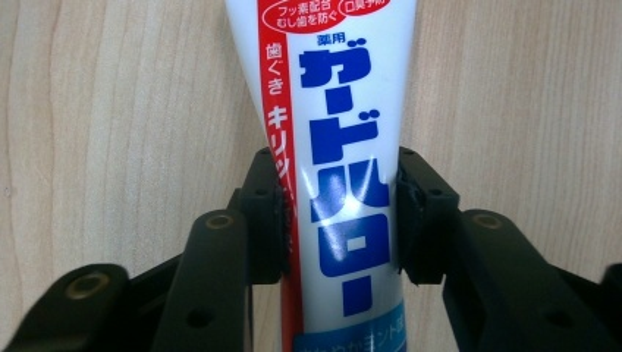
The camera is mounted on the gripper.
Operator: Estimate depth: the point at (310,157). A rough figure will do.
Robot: 8 centimeters
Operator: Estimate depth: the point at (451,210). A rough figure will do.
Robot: 7 centimeters
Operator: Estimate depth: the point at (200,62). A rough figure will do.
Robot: 11 centimeters
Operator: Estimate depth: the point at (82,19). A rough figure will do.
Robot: 11 centimeters
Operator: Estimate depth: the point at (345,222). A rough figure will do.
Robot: 8 centimeters
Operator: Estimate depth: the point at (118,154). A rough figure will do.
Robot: 11 centimeters
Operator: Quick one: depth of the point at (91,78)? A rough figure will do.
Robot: 11 centimeters
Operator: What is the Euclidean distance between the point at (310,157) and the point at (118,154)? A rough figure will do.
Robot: 7 centimeters
